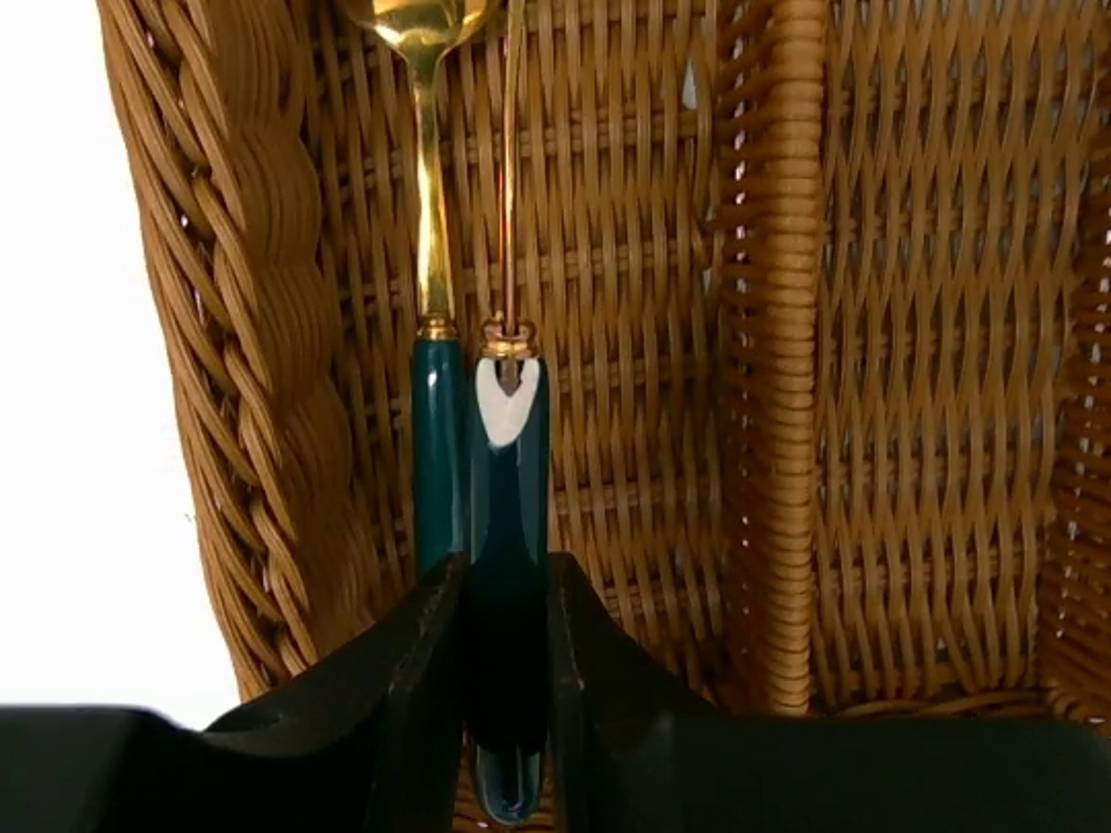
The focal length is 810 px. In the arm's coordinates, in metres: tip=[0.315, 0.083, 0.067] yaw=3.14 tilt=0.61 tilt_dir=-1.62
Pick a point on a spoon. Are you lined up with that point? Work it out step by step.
Spoon: at (422, 19)
Spot straight below the gripper: (506, 570)
Error right in the image: about -0.016 m
Error up in the image: about 0.102 m
Image right, in the arm's axes = (cos(yaw), sin(yaw)) = (cos(3.14), sin(3.14)) = (-1.000, 0.002)
Image up, in the arm's axes = (-sin(yaw), cos(yaw)) = (-0.002, -1.000)
Move = error right * image right + error up * image up = -0.016 * (-1.000, 0.002) + 0.102 * (-0.002, -1.000) = (0.016, -0.102) m
New position = tip + move = (0.315, 0.083) + (0.016, -0.102) = (0.331, -0.019) m
Distance to move = sqrt(0.016^2 + (-0.102)^2) = 0.103 m
Lined up (within 0.02 m)? 0.103 >= 0.02, so no
